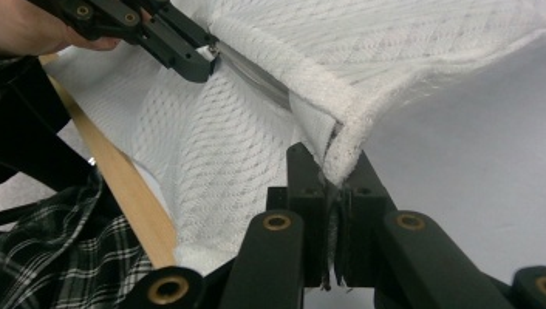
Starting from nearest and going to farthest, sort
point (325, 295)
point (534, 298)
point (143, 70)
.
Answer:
point (534, 298) → point (325, 295) → point (143, 70)

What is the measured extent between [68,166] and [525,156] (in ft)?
1.674

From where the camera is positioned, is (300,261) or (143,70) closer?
(300,261)

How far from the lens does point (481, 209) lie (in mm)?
144

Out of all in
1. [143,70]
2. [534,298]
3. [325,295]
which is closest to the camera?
[534,298]

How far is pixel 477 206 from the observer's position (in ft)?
0.478

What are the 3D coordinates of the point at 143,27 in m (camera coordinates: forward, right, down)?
(0.181, -0.068, -0.068)

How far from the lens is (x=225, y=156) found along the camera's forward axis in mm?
175

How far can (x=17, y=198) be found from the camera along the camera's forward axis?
1.116m

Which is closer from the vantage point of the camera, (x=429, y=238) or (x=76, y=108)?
(x=429, y=238)

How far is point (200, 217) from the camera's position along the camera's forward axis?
171 millimetres

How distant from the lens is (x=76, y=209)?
0.348 meters

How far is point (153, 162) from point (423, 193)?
0.560 feet

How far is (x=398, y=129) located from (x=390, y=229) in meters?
0.121

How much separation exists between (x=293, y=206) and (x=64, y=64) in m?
0.342

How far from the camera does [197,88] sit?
0.205m

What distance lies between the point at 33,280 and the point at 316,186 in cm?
28.6

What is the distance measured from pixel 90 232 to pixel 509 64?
1.152ft

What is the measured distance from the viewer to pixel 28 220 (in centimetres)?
35.1

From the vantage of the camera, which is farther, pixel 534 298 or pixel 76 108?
pixel 76 108

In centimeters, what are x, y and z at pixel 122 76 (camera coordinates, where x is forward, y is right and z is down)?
(28.6, -12.4, -6.5)

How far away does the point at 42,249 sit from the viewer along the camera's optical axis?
291 mm

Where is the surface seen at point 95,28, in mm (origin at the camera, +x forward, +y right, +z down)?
(179, -92, -66)
